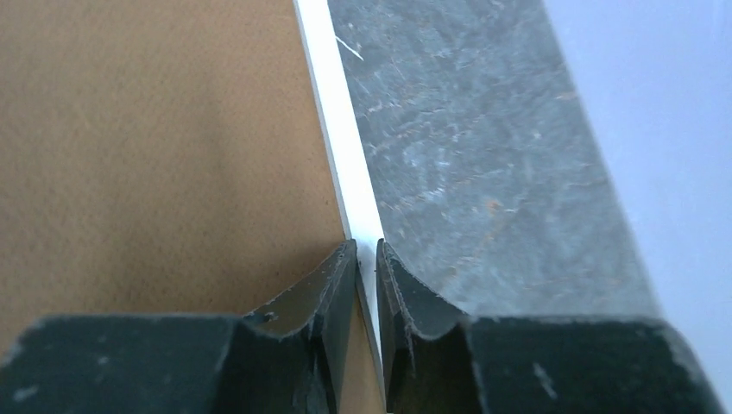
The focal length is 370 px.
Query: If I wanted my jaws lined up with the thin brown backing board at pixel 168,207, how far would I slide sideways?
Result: 6.7cm to the left.
